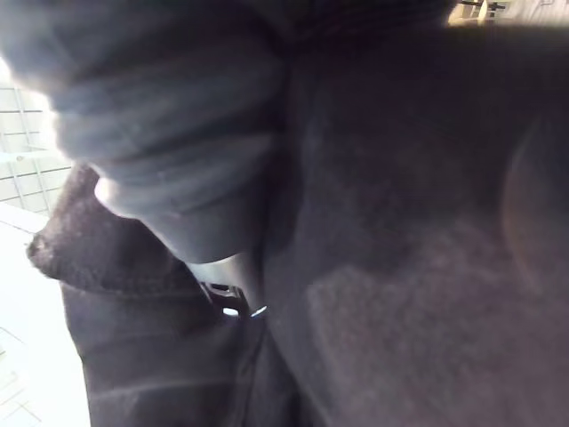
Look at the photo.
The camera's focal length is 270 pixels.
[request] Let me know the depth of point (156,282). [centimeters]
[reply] It's 8 centimeters away.
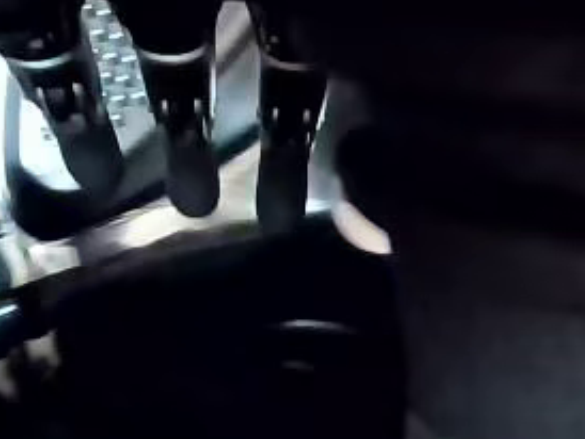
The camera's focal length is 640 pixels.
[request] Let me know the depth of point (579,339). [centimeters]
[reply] It's 6 centimeters away.
